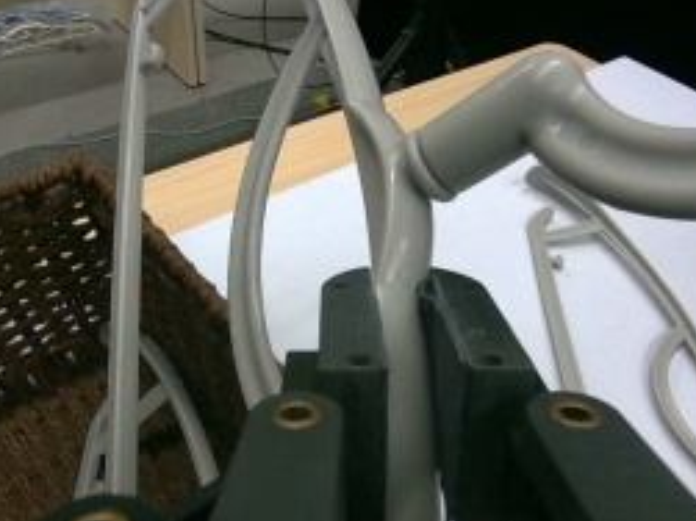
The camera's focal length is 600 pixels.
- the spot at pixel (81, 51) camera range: 188.7 centimetres
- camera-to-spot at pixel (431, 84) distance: 65.2 centimetres
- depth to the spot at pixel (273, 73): 185.2 centimetres
